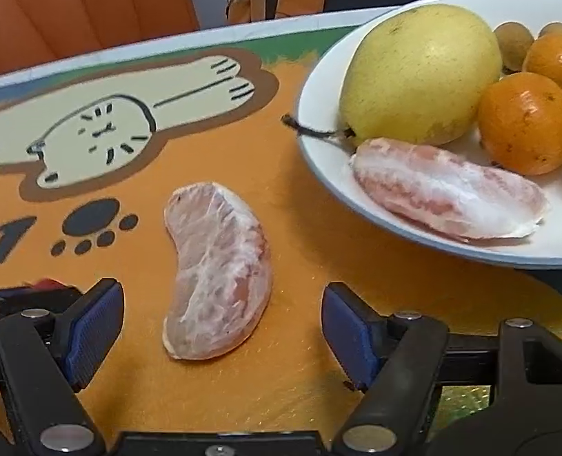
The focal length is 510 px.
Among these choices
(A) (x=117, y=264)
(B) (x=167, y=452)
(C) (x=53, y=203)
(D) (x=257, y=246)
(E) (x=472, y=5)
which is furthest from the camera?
(C) (x=53, y=203)

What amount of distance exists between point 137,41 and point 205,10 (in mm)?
166

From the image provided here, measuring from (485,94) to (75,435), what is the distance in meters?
0.192

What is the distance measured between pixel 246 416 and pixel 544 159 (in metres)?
0.144

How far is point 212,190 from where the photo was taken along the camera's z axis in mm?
230

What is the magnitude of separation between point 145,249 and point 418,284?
0.131 metres

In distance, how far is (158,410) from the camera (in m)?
0.179

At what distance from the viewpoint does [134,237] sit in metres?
0.255

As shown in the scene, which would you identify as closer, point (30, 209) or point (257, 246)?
point (257, 246)

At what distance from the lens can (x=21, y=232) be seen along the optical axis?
0.287 meters

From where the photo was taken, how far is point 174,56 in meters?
0.418

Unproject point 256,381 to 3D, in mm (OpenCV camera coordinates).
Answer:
(-8, 55, 179)

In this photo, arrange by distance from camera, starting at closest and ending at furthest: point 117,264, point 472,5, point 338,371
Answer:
point 338,371 → point 117,264 → point 472,5

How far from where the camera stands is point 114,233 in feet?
0.862

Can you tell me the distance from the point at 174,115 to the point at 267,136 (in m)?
0.083

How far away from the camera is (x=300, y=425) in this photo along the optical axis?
16.2cm

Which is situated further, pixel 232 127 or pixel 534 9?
pixel 232 127

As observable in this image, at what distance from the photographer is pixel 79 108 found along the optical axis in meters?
0.398

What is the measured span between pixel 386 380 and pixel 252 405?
0.344ft

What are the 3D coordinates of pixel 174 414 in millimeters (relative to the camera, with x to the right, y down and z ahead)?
(-37, 69, 177)

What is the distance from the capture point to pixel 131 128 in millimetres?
345

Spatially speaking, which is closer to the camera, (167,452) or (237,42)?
(167,452)

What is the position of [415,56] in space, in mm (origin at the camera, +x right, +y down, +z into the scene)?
(55, -67, 193)
